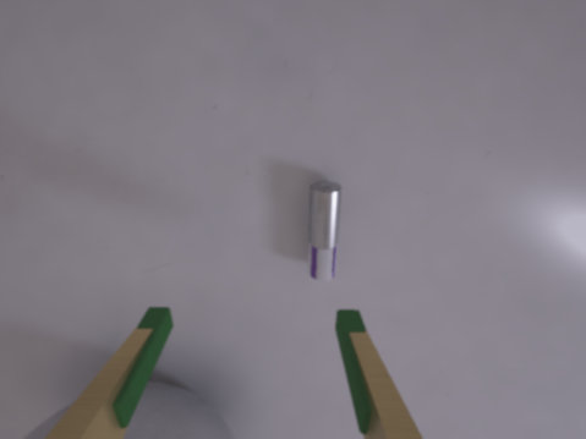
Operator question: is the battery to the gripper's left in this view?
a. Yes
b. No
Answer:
b
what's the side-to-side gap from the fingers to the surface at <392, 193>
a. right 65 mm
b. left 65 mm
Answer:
a
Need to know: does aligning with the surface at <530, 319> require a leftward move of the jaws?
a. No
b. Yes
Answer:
a
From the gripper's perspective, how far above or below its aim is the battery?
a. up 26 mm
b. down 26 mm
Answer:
a
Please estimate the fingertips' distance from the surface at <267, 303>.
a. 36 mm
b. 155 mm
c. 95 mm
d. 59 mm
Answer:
d
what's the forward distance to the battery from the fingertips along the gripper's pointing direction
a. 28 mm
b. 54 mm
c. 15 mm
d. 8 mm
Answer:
a
